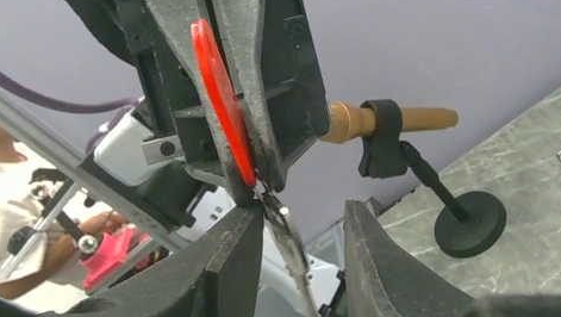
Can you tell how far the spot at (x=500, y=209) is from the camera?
708 mm
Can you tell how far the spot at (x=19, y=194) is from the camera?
1476 mm
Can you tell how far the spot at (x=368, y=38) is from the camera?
782 mm
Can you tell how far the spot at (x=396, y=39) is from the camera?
784 mm
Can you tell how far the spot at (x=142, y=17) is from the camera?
205 mm
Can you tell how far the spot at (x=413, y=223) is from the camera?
833 mm
